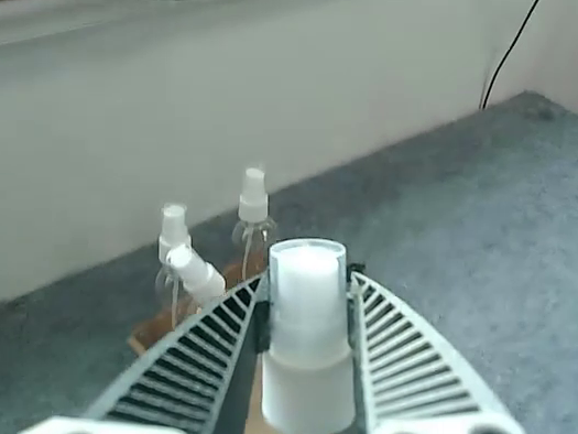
[request] need distance the spot at x=495, y=15 to the pale wall at pixel x=277, y=66
[reply] Around 330 millimetres
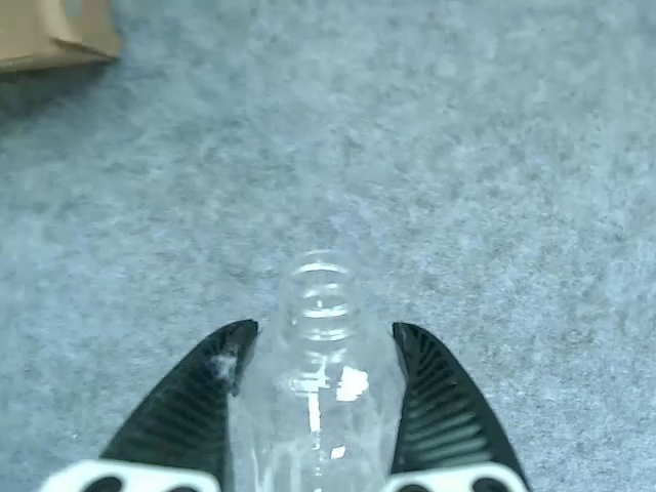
[request] need distance the box at pixel x=50, y=31 to the spot at x=549, y=303
[reply] Around 207 millimetres
